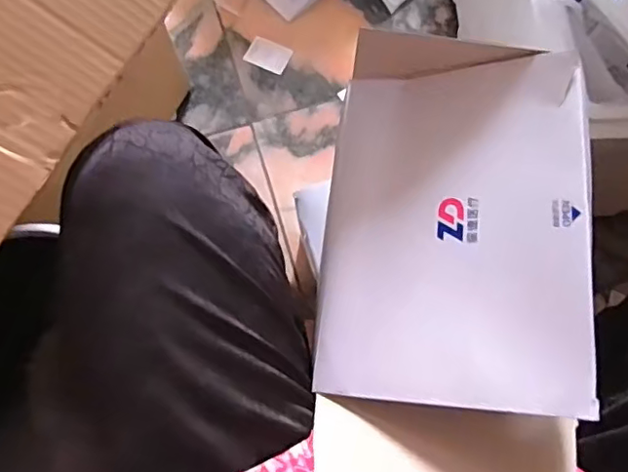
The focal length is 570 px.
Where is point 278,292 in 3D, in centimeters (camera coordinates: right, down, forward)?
(-2.4, 3.8, 40.9)

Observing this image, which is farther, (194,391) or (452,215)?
(452,215)

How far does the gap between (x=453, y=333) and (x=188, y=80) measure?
0.63m

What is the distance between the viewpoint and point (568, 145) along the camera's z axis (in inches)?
15.30

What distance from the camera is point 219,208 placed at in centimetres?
38.7

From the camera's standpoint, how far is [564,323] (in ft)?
1.17

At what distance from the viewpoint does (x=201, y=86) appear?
0.88m

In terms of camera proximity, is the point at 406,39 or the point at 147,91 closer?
the point at 406,39

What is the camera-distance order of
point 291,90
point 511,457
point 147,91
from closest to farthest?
point 511,457 → point 147,91 → point 291,90

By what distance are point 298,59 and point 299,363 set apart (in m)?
0.61

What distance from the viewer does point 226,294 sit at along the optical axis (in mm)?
378

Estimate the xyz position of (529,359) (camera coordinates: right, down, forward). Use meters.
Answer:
(0.138, 0.078, 0.364)

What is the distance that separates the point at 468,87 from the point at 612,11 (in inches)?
6.85

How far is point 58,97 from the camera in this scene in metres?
0.37

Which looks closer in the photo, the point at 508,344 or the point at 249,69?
the point at 508,344

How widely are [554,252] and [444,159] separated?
0.363 feet

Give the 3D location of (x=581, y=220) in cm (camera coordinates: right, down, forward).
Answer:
(17.9, -1.0, 37.1)

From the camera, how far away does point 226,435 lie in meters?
0.35

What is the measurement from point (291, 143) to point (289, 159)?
2.4 centimetres

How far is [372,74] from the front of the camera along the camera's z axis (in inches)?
18.52

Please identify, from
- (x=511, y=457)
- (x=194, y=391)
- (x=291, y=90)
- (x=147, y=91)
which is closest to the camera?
(x=194, y=391)

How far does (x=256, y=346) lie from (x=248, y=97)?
1.865ft

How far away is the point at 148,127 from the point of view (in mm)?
389
